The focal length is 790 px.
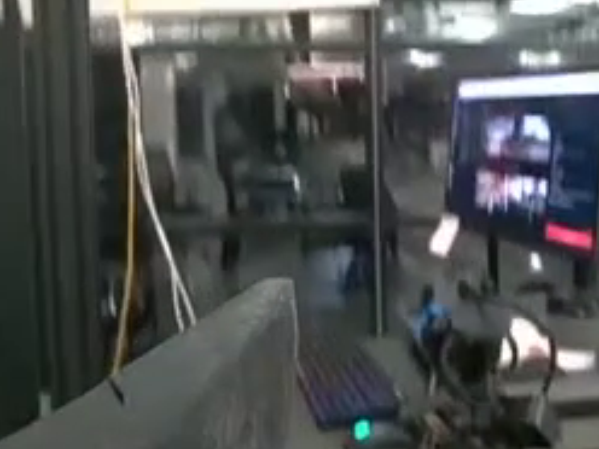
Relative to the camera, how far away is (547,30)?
3537 millimetres

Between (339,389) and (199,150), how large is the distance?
2.29m

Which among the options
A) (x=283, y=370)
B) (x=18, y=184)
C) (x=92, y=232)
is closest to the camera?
(x=283, y=370)

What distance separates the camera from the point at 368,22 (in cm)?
345.4

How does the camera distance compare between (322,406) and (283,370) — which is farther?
(322,406)

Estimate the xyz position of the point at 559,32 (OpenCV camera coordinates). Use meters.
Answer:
(1.240, -0.918, 3.544)

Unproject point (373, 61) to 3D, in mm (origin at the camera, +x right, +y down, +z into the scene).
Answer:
(339, -736, 3479)

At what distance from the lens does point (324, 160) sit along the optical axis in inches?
140.83

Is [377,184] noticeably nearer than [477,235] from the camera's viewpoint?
No

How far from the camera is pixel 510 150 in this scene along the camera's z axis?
1.43m

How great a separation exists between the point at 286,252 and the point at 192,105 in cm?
77.8

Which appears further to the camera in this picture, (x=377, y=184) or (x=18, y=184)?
(x=377, y=184)

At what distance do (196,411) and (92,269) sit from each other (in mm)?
638

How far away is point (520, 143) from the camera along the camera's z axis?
1.39 metres

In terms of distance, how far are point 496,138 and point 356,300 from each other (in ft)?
7.39

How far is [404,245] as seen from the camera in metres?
3.65

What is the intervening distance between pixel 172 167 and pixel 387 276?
1089 millimetres

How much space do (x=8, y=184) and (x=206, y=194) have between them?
924 mm

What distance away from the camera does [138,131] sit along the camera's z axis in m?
3.42

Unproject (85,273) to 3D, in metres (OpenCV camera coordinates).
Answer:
(-0.172, 0.039, 0.687)

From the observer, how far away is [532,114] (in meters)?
1.36

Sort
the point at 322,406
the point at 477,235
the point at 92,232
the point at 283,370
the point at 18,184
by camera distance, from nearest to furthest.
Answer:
the point at 283,370
the point at 92,232
the point at 322,406
the point at 477,235
the point at 18,184

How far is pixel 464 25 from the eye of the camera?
3.52 metres
